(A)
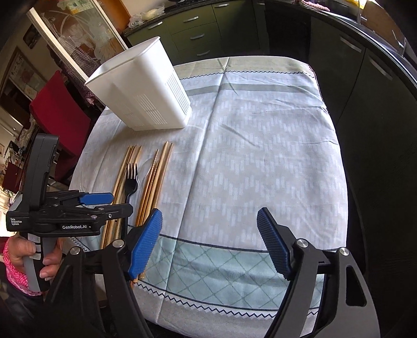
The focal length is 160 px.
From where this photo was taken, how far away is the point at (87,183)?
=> 305 mm.
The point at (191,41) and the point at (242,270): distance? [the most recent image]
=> 1784 mm.
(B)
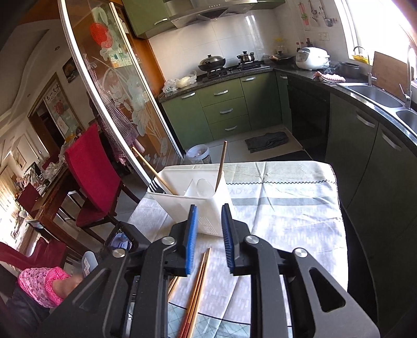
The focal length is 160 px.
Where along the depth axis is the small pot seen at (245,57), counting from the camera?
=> 1437 mm.
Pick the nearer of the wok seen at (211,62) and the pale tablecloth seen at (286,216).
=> The pale tablecloth.
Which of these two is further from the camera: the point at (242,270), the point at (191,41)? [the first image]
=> The point at (191,41).
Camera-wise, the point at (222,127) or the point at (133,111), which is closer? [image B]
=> The point at (133,111).
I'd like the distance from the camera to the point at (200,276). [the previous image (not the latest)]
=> 174 mm.
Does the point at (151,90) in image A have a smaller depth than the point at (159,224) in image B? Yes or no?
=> Yes.
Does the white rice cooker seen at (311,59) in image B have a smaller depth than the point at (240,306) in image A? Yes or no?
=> No.
